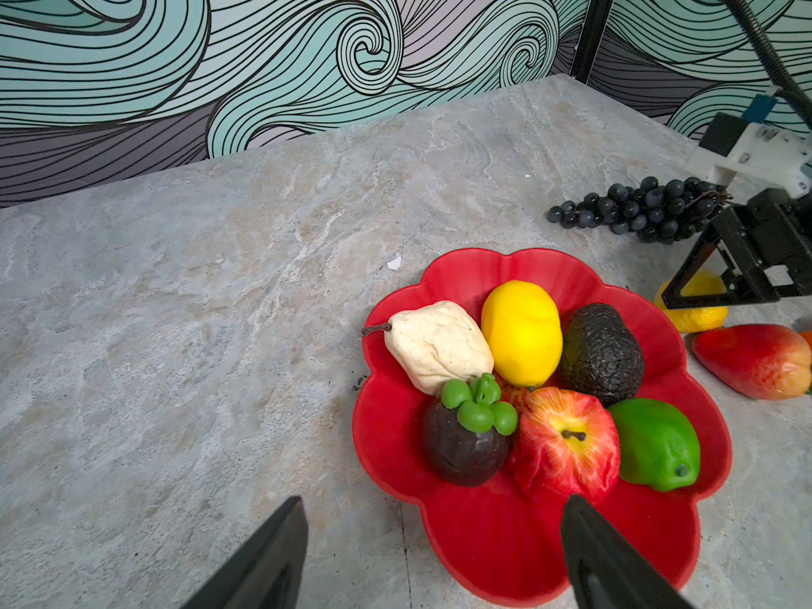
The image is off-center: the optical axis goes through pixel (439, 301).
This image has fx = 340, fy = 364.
Give me the signed offset of the avocado from the camera along each of the axes x right, y down, z forward, in inches. -> (4.8, 1.1, 9.7)
